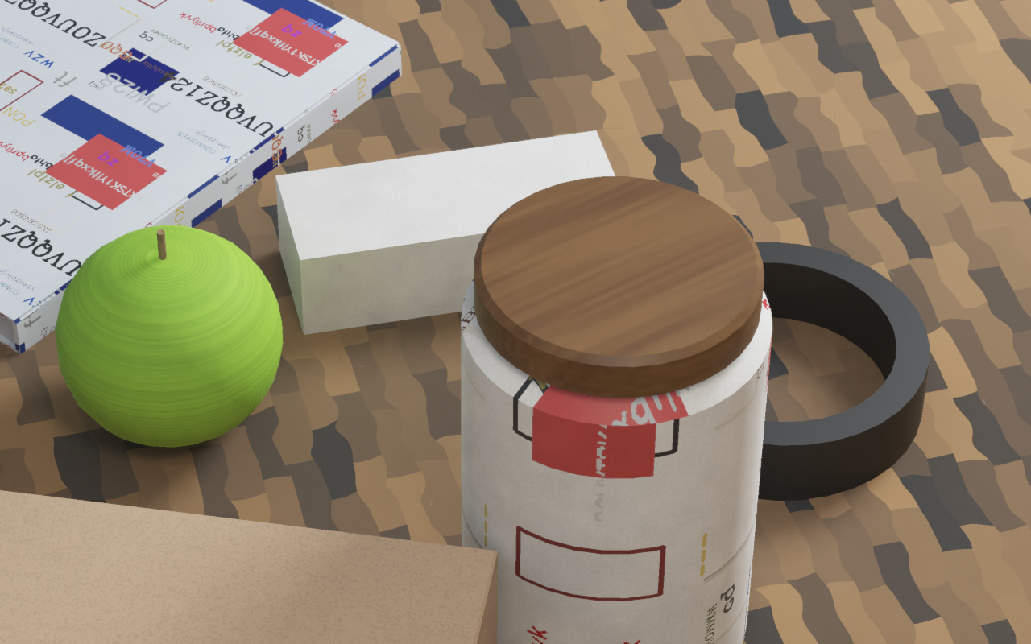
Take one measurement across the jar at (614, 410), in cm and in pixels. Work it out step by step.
Actual span ~ 8.3 cm
Edges: (461, 410), (764, 410)
Apparent span = 764 - 461 = 303 px
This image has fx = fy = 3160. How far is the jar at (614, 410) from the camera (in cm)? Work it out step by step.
Distance from the camera = focal length * actual span / apparent span = 3160 * 8.3 / 303 = 86.6 cm
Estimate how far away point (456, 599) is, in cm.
87.1
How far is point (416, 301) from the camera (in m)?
1.048
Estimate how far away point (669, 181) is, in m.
1.108
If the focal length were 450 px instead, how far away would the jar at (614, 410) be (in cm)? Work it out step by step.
Distance from the camera = focal length * actual span / apparent span = 450 * 8.3 / 303 = 12.3 cm
